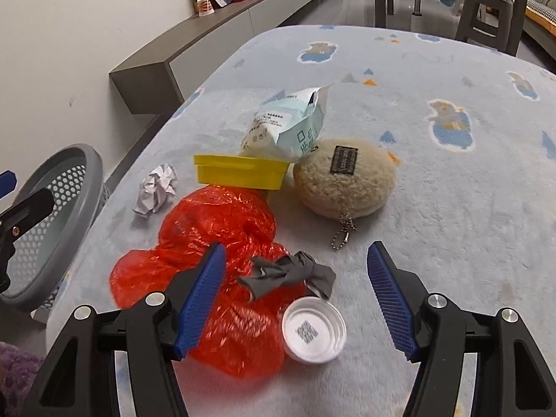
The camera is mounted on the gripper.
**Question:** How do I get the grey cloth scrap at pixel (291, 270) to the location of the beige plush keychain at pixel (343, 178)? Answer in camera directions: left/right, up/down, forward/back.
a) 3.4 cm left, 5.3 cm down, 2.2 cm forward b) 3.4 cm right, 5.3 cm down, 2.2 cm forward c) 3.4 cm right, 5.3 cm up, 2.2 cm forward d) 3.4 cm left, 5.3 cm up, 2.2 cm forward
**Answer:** c

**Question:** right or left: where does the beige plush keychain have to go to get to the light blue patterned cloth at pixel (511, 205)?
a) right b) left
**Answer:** a

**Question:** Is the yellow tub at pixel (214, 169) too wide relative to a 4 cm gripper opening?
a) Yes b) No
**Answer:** b

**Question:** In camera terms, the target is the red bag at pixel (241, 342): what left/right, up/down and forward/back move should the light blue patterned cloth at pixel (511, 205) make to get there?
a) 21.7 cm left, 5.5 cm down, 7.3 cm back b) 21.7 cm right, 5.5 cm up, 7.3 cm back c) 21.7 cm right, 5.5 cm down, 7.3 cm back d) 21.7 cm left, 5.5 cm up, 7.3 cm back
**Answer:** a

